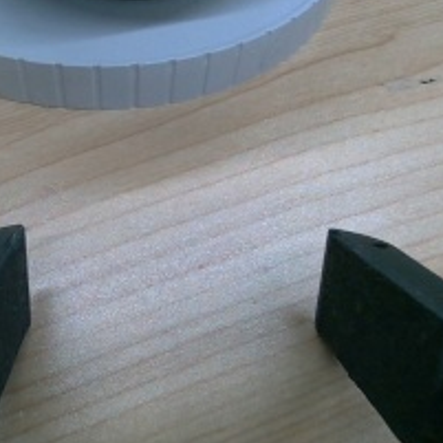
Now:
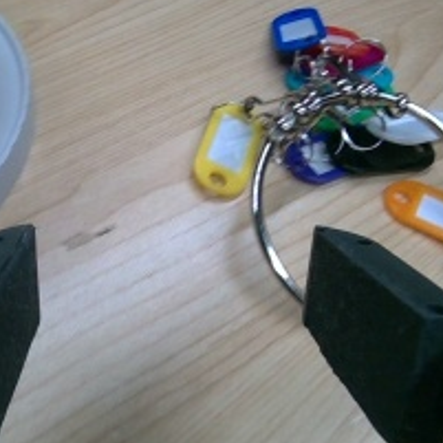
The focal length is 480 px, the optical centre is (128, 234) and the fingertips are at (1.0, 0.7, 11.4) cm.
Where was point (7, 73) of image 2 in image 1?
out of view
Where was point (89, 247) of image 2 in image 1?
[411, 93]
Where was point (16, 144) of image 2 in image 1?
out of view
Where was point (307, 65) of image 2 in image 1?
out of view
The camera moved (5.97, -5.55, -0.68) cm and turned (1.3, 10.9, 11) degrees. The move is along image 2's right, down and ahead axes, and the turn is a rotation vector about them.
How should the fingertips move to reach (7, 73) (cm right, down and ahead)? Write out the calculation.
Same point in image 1: out of view, so can't triangulate
Depth by eye ≈ 18.4 cm
Right of the camera = (x - centre x) * depth / focal length = (7 - 128) * 18.4 / 480 = -4.6 cm
Down from the camera = (y - centre y) * depth / focal length = (73 - 234) * 18.4 / 480 = -6.2 cm
From the fingertips = (right, down, depth) - fingertips = (-4.6, -6.2, 18.4) - (1.0, 0.7, 11.4) = (-5.6, -6.9, 7.0) cm
Would closing now pinch that exact spot? no
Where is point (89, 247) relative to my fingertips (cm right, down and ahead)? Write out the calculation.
Same point in image 1: (411, 93)
Lens distortion: small
Without the rotation = (411, 93) rotated by (-1.3, -10.9, -11) degrees = (271, 77)
Parallax in x = 271 - 89 = 182 px
Pixels from centre = 271 - 128 = 143 px
Depth = (focal length * move right - pixels from centre * move ahead) / parallax = (480 * 5.97 - 143 * (-0.68)) / 182 = (2865.6 - (-97.24)) / 182 = 2962.84 / 182 = 16.3 cm
Right of the camera = (x - centre x) * depth / focal length = (89 - 128) * 16.3 / 480 = -1.3 cm
Down from the camera = (y - centre y) * depth / focal length = (247 - 234) * 16.3 / 480 = 0.4 cm
From the fingertips = (right, down, depth) - fingertips = (-1.3, 0.4, 16.3) - (1.0, 0.7, 11.4) = (-2.3, -0.3, 4.9) cm
Would closing now pinch that exact spot? no
